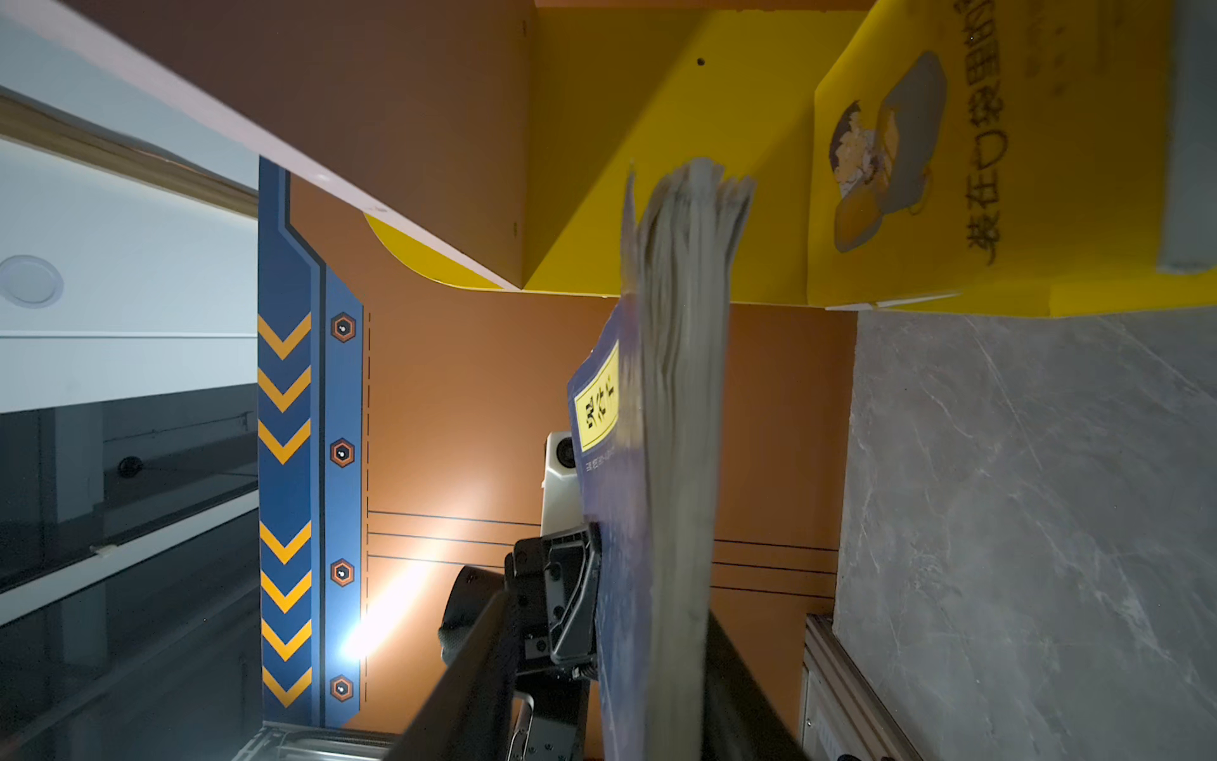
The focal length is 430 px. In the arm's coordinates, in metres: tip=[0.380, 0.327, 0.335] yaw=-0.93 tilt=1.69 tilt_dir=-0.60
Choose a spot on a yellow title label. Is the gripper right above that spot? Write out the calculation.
Yellow title label: pixel (598, 397)
Spot straight below the gripper: right of the picture
Offset right in the picture ≈ 0.112 m, ignoring height (the point only appears left of the landing spot because of the viewpoint)
Offset up in the picture ≈ 0.063 m
Picture right, in the arm's axes = (cos(yaw), sin(yaw)) = (cos(-0.93), sin(-0.93)) = (0.598, -0.802)
Picture up, in the arm's axes = (-sin(yaw), cos(yaw)) = (0.802, 0.598)
Move = offset right * picture right + offset up * picture up = 0.112 * (0.598, -0.802) + 0.063 * (0.802, 0.598) = (0.118, -0.052) m
Target = tip + move = (0.380, 0.327) + (0.118, -0.052) = (0.498, 0.275) m
Length of the move = sqrt(0.118^2 + (-0.052)^2) = 0.129 m
Lined up (within 0.02 m)? 0.129 >= 0.02, so no
